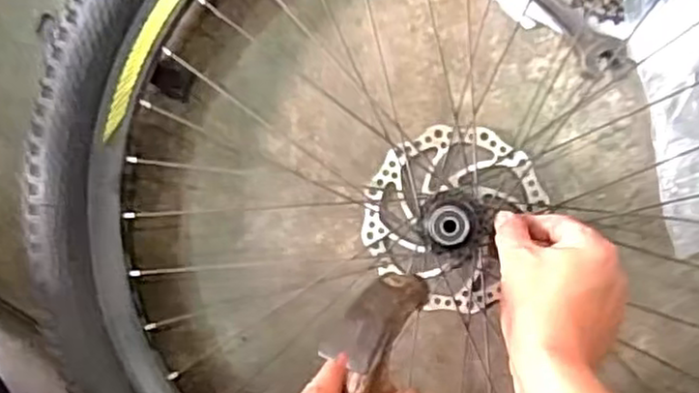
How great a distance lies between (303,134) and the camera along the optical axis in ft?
2.028

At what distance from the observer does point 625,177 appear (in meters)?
0.575

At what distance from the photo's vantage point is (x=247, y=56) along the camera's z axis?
2.070 ft

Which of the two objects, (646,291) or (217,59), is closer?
(646,291)

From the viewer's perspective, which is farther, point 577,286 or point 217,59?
point 217,59

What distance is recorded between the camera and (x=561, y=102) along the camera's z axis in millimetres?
579

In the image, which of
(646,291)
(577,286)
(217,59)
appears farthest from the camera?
(217,59)

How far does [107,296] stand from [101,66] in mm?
177

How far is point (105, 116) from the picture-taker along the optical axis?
0.578 metres

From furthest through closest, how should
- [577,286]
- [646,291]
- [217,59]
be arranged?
[217,59], [646,291], [577,286]

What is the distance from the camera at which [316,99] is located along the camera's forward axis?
62.0 cm

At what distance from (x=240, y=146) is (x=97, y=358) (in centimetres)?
20.6

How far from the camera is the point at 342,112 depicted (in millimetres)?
614

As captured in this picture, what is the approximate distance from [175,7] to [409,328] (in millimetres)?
308

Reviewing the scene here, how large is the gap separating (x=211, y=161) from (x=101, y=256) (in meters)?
0.119

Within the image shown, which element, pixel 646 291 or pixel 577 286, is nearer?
pixel 577 286

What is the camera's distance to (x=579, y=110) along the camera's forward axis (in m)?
0.577

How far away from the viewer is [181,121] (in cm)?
62.6

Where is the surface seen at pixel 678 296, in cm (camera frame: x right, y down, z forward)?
(27.2, 8.3, 56.2)

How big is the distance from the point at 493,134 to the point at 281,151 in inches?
7.02

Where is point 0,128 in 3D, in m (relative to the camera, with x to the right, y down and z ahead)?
(-0.303, -0.056, 0.669)

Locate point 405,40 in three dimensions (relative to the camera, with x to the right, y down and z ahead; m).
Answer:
(0.049, -0.127, 0.605)

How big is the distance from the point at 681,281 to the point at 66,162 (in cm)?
49.7
